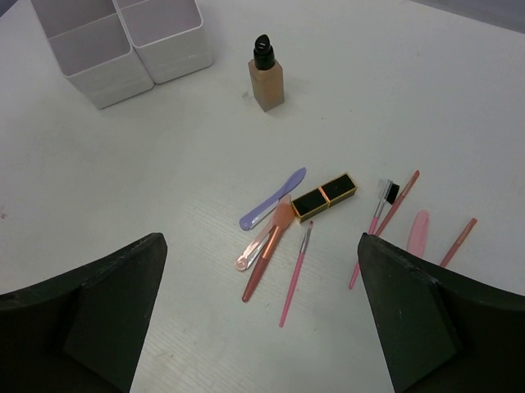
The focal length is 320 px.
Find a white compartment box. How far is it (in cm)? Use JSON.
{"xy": [97, 59], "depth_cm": 43.3}
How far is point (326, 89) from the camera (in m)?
0.433
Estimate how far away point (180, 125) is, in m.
0.437
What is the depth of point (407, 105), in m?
0.412
